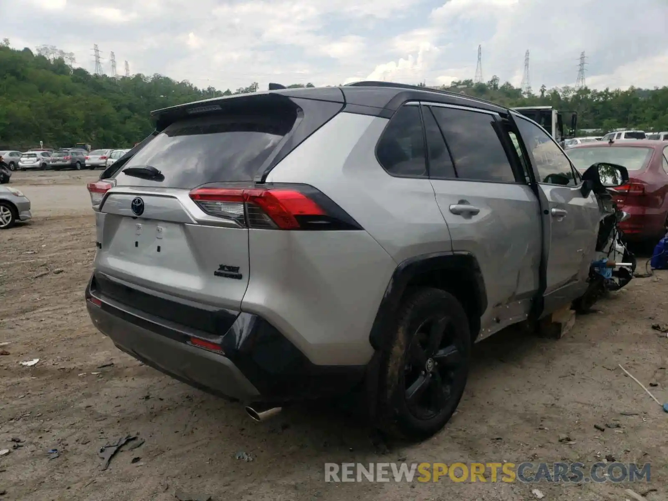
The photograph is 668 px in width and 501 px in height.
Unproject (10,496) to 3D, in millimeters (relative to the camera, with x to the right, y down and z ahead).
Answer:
(-1513, 1148, 2520)

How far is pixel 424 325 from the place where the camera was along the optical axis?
2.81 m

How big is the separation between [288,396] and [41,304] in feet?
14.1

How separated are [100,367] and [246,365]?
229cm

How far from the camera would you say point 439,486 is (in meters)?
2.56

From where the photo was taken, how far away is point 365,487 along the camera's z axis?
2.55 m

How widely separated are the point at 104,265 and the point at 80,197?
1613 cm

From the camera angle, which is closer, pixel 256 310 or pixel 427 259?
pixel 256 310

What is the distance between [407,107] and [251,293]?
1.37 metres

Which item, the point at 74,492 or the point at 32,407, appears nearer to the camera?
the point at 74,492

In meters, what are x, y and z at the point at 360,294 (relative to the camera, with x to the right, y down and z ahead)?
(0.12, 0.20, 2.38)

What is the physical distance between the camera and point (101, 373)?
3.87 metres

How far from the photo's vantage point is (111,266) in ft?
9.36

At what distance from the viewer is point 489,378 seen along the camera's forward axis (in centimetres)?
378

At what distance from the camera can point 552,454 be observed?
2.81m

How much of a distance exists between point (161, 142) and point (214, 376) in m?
1.43

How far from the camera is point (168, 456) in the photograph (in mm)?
2818

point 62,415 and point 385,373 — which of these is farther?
point 62,415

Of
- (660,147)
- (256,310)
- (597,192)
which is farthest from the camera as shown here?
(660,147)

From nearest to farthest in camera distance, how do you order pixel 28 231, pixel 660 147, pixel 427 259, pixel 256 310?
pixel 256 310, pixel 427 259, pixel 660 147, pixel 28 231

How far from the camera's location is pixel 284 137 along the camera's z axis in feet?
8.00

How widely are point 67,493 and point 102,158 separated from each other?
38980 mm

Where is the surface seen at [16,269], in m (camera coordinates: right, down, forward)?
(-4.14, 0.25, 7.04)
